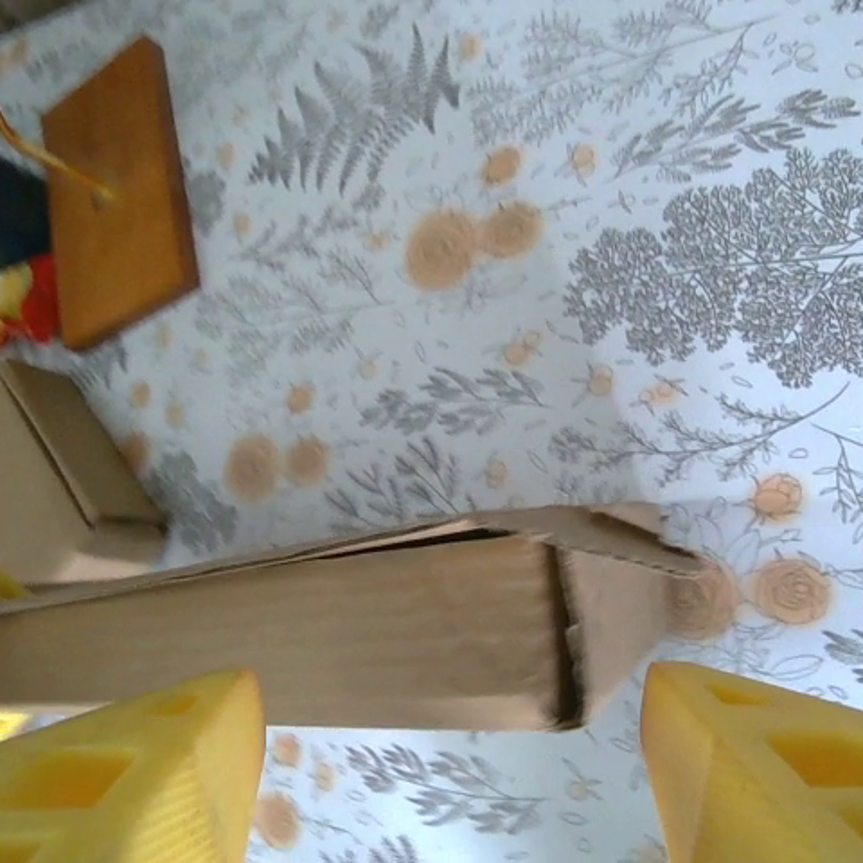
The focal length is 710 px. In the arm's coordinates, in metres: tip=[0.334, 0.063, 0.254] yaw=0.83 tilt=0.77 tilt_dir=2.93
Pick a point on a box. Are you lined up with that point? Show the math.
Box: pixel (29, 484)
Going straight down, the gripper lands at: (610, 642)
Offset right in the image ≈ -0.381 m
Offset up in the image ≈ 0.077 m
Image right, in the arm's axes = (cos(yaw), sin(yaw)) = (cos(0.83), sin(0.83)) = (0.675, 0.738)
Image up, in the arm's axes = (-sin(yaw), cos(yaw)) = (-0.738, 0.675)
Move = offset right × image right + offset up × image up = -0.381 × (0.675, 0.738) + 0.077 × (-0.738, 0.675) = (-0.314, -0.229) m
New position = tip + move = (0.334, 0.063) + (-0.314, -0.229) = (0.020, -0.166) m
Distance to move = √((-0.314)² + (-0.229)²) = 0.389 m
Lined up (within 0.02 m)? 0.389 ≥ 0.02, so no
